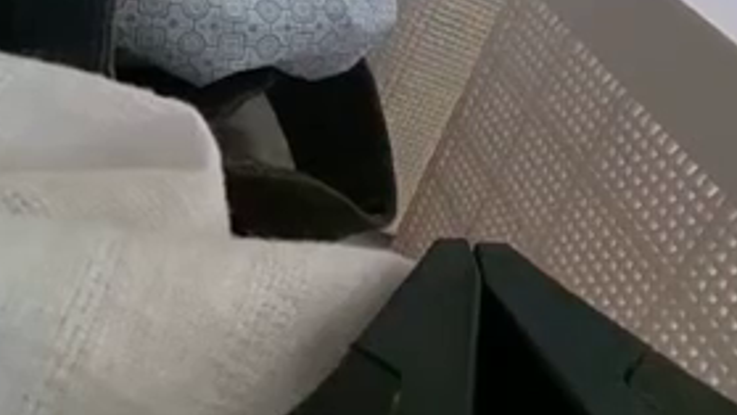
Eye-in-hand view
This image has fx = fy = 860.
Q: is the spot at column 521, row 64 more distant from the lens than the spot at column 492, row 268
A. Yes B. No
A: A.
Q: is the spot at column 669, row 318 more distant from the lens than the spot at column 373, row 389
A. No B. Yes
A: B.
Q: Give the depth of the spot at column 703, row 88 relative to the camera.
A. 20.0 centimeters B. 10.7 centimeters
A: A.
Q: What's the distance to the spot at column 614, row 170 from the camera position?
A. 22.1 centimeters B. 12.2 centimeters
A: A.
Q: How far are the spot at column 669, row 318 and the spot at column 703, row 88 from each other?
A. 7.9 centimeters B. 5.5 centimeters
A: B.
Q: How far from the spot at column 653, row 157 is the spot at column 492, row 268?
A. 13.0 centimeters B. 20.2 centimeters C. 8.3 centimeters
A: A.
Q: How far is the spot at column 614, row 170 located from the spot at column 521, row 64?
A. 3.9 centimeters B. 5.6 centimeters
A: B.
